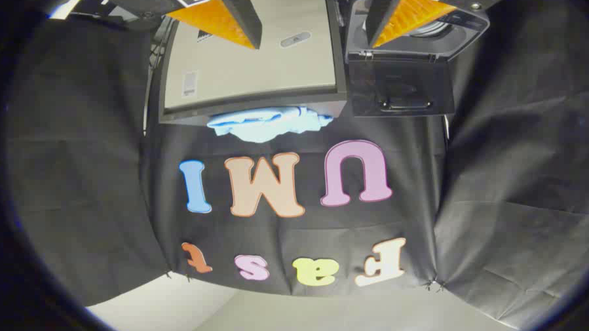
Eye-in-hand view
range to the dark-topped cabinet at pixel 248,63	358 millimetres.
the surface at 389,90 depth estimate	556 millimetres.
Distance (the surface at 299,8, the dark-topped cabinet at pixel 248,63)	167 millimetres.
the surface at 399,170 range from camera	850 millimetres.
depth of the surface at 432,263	839 millimetres.
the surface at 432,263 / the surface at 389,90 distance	1008 millimetres.
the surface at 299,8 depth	313 millimetres.
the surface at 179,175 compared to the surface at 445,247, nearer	The surface at 445,247.
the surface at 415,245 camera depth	850 millimetres.
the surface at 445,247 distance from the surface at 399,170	511 millimetres.
